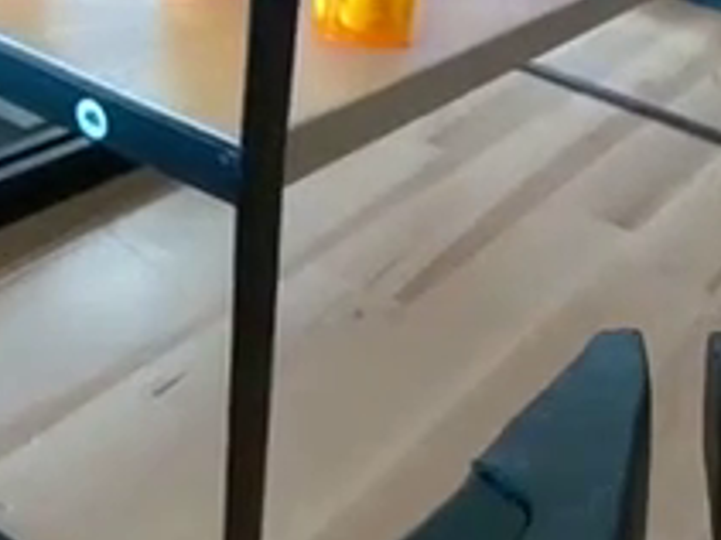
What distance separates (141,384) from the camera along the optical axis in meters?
0.370

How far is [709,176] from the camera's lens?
1.716ft

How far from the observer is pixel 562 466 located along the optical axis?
75 millimetres

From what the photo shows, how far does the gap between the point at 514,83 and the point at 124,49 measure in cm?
39.7

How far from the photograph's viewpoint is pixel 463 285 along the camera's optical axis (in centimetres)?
42.9

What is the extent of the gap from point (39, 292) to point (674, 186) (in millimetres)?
278

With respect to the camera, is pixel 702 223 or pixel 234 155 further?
pixel 702 223

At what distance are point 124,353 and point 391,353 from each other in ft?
0.281

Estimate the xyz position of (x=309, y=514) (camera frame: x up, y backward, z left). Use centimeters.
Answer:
(-6.9, -32.7, 1.3)

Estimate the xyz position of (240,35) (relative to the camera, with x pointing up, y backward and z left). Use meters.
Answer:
(0.048, -0.233, 0.023)

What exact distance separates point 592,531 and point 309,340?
0.330 m

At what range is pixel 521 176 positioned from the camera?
507 millimetres

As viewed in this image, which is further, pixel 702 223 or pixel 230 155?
pixel 702 223

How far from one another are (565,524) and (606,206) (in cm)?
43.5

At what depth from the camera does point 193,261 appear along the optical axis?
0.431 m

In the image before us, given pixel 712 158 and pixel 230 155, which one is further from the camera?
pixel 712 158

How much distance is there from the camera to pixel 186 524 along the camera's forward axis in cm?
32.2

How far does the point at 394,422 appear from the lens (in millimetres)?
361

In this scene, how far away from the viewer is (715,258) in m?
0.457

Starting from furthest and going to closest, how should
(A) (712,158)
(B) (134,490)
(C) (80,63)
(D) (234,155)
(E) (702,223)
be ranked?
1. (A) (712,158)
2. (E) (702,223)
3. (B) (134,490)
4. (C) (80,63)
5. (D) (234,155)

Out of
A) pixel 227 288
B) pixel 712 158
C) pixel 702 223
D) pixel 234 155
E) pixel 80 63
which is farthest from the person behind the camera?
pixel 712 158

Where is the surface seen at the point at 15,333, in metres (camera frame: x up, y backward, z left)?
(-0.019, -0.388, 0.108)

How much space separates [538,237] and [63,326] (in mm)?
187
